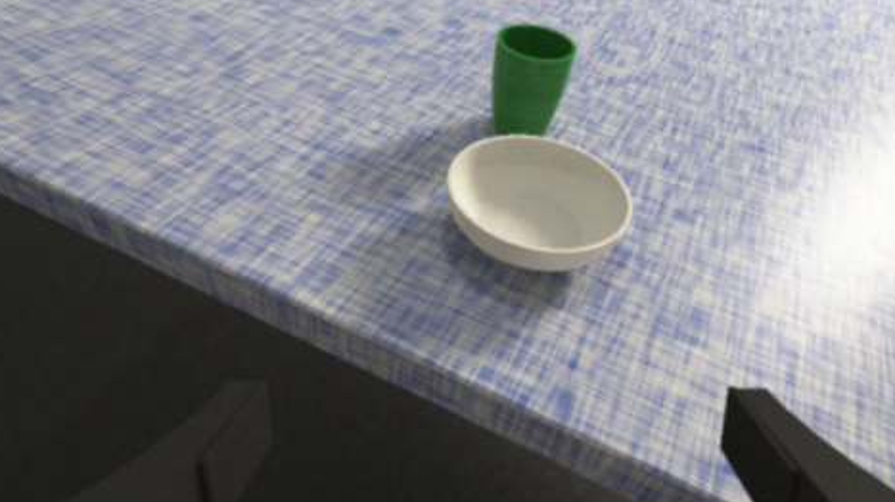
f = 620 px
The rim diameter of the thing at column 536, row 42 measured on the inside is 4.8 centimetres.
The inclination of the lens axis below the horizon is 43 degrees.
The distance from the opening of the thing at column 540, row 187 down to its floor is 2.8 centimetres.
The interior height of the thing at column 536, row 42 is 6.1 centimetres.
